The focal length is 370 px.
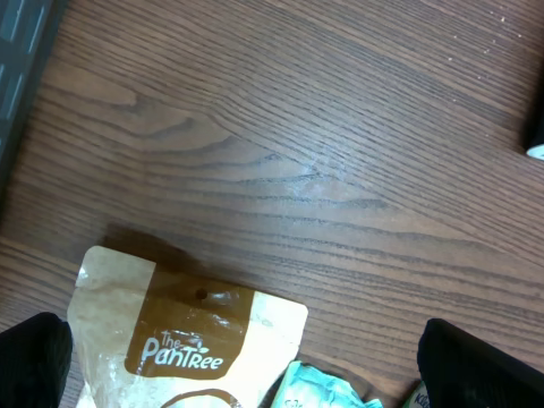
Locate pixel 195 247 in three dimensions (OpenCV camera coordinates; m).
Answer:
(-0.053, 0.030, 0.251)

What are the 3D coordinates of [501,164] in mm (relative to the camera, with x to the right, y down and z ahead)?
(164, -28, 278)

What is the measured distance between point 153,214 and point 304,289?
118 mm

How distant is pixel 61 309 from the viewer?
0.794ft

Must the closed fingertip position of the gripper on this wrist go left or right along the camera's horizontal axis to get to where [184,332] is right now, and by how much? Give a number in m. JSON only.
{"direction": "left", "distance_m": 0.045}

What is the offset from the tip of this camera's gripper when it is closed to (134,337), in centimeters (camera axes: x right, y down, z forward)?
(-7.4, 4.6, 12.0)

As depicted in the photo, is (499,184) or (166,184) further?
(499,184)

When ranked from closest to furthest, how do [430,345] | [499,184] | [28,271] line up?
1. [430,345]
2. [28,271]
3. [499,184]

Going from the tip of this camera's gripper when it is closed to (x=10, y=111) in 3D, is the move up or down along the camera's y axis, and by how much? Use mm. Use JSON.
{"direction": "up", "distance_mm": 83}

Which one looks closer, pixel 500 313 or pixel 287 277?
pixel 287 277

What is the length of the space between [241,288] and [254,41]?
0.165 metres

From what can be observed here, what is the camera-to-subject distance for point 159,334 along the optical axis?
0.715ft

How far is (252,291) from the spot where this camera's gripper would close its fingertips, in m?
0.156

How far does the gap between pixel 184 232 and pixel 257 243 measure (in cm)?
5.1

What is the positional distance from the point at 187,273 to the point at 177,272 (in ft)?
0.051

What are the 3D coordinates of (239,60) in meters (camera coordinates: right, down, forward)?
(-0.022, -0.095, 0.243)

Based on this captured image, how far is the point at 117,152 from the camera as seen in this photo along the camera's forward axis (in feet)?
0.778

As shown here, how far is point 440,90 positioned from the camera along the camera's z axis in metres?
0.266

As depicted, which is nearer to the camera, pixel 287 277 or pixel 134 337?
pixel 134 337

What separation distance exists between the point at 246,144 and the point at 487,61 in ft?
0.586

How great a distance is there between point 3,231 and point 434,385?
261 millimetres

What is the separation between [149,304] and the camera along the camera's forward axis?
22.1 cm

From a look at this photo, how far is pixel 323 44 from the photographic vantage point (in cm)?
25.0

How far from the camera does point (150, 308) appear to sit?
220 millimetres

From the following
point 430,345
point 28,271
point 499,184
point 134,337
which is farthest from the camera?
point 499,184

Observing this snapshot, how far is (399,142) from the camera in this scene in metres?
0.265

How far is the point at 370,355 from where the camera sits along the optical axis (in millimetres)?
279
